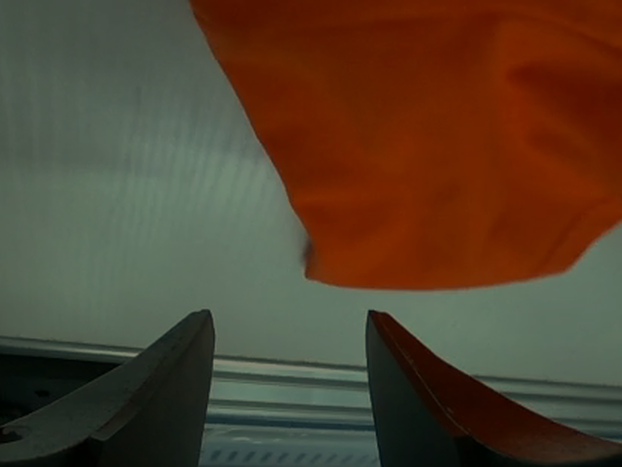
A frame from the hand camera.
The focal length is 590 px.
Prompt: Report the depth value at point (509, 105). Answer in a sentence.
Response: Point (509, 105) is at a depth of 17.1 cm.

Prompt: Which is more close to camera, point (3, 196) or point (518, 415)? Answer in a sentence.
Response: Of point (3, 196) and point (518, 415), the one in front from the camera's view is point (518, 415).

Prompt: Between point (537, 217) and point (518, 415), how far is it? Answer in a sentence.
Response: The Euclidean distance from point (518, 415) to point (537, 217) measures 14.3 cm.

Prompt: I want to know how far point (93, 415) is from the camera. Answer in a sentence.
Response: The distance between the camera and point (93, 415) comes out to 7.8 cm.

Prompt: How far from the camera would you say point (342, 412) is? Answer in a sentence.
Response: From where the picture was taken, point (342, 412) is about 33.6 cm away.

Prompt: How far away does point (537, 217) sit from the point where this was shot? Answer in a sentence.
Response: By my estimate, point (537, 217) is 21.1 cm from the camera.

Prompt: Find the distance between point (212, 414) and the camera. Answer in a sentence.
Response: The depth of point (212, 414) is 32.0 cm.

